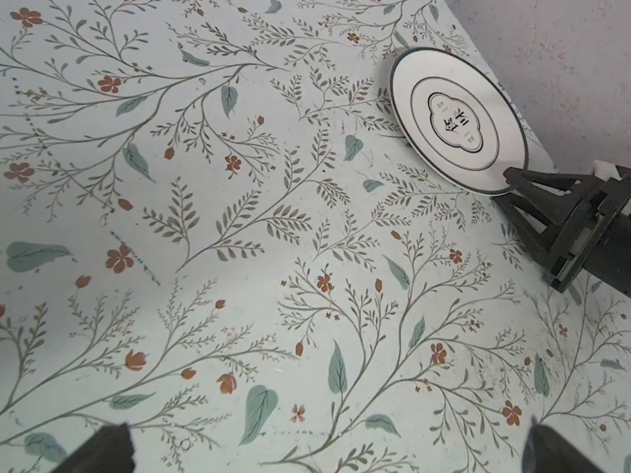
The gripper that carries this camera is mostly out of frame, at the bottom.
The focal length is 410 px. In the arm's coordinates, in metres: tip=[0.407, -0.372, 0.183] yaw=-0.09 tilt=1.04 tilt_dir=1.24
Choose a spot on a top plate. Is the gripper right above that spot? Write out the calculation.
Top plate: pixel (454, 111)
Where the gripper would land: (200, 464)
Error right in the picture ~ 0.231 m
Error up in the picture ~ 0.322 m
Picture right, in the arm's axes = (cos(yaw), sin(yaw)) = (cos(-0.09), sin(-0.09)) = (0.996, -0.090)
Picture up, in the arm's axes = (-sin(yaw), cos(yaw)) = (0.090, 0.996)
Move = error right * picture right + error up * picture up = 0.231 * (0.996, -0.090) + 0.322 * (0.090, 0.996) = (0.259, 0.300) m
Target = tip + move = (0.407, -0.372) + (0.259, 0.300) = (0.666, -0.072) m
Distance to move = sqrt(0.259**2 + 0.300**2) = 0.396 m
Lined up (within 0.02 m)? 0.396 >= 0.02, so no
